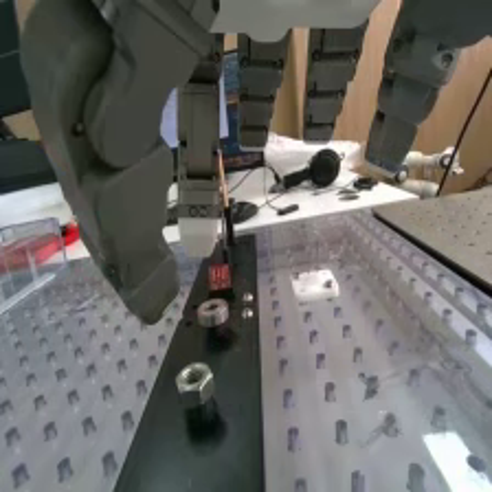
I'm curious how wide the larger nut at (196, 385) is. Report lengths in centimeters. Tell me briefly. About 1.7cm, judging by the image.
